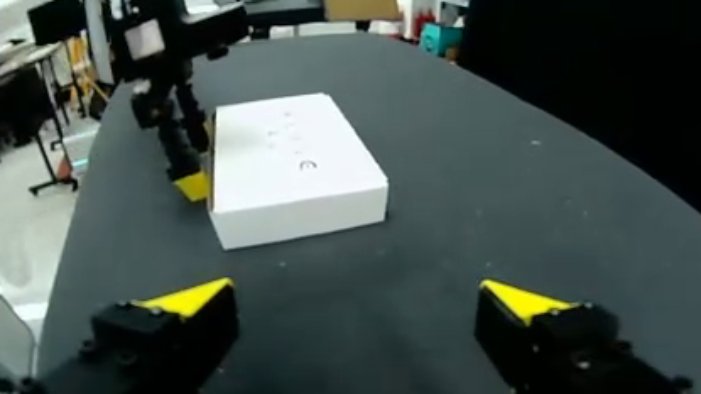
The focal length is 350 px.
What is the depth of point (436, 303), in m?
0.233
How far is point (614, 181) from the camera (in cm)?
36.1
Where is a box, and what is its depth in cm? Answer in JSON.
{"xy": [298, 164], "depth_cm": 30.1}
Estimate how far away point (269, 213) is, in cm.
26.3
